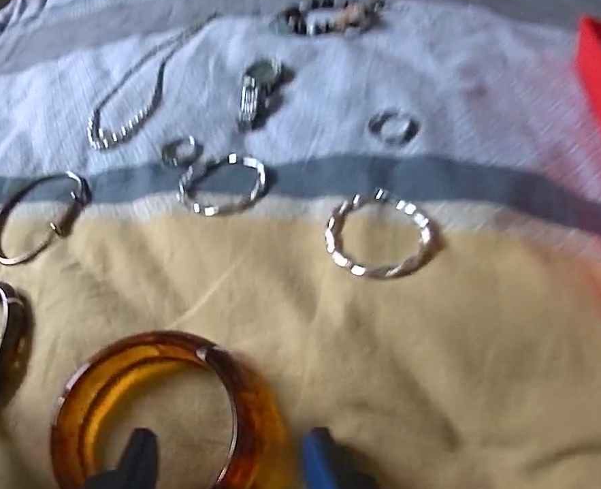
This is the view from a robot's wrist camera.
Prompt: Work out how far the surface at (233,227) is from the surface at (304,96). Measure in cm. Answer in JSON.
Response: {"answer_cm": 9.2}

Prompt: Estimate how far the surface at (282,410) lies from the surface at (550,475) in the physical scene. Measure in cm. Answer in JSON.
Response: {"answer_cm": 8.8}

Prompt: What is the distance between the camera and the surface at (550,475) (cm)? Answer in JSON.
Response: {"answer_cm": 9.5}

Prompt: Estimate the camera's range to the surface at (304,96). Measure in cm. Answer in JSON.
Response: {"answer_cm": 21.6}

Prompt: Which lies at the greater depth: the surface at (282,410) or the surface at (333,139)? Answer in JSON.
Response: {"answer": "surface at (333,139)"}

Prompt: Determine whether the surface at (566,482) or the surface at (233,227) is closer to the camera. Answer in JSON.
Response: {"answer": "surface at (566,482)"}

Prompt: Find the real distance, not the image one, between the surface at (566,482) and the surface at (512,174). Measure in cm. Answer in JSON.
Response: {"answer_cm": 12.1}

